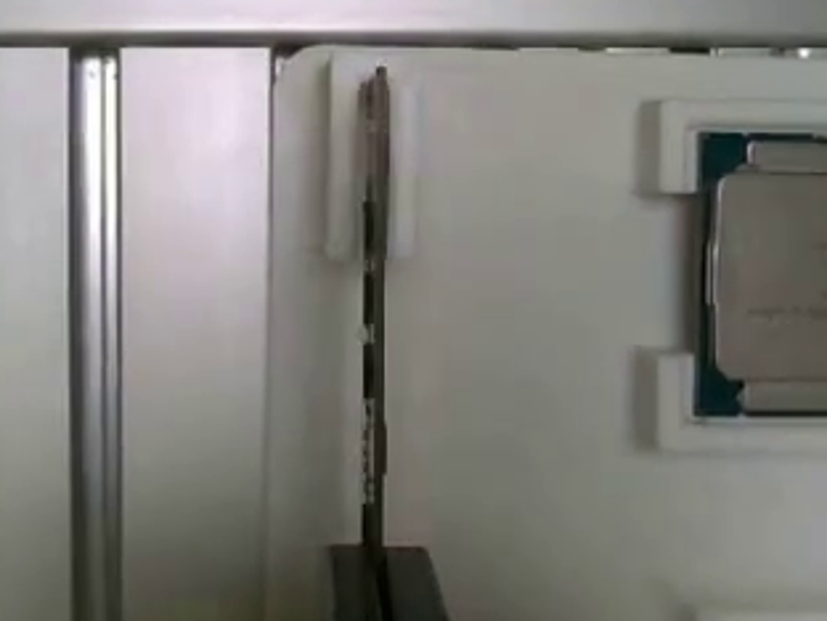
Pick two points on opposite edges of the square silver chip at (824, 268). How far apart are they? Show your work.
Real size ≈ 3.8 cm
Opposite edges: (824, 173), (824, 383)
Size in pixels = 383 - 173 = 210 px
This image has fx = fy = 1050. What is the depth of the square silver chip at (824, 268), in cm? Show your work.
Depth = focal length × real size / size in pixels = 1050 × 3.8 / 210 = 19.0 cm
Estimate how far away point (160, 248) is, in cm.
20.4
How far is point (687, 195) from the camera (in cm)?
19.8
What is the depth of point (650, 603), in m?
0.196
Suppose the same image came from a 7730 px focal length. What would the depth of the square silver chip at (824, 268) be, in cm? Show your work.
Depth = focal length × real size / size in pixels = 7730 × 3.8 / 210 = 139.9 cm
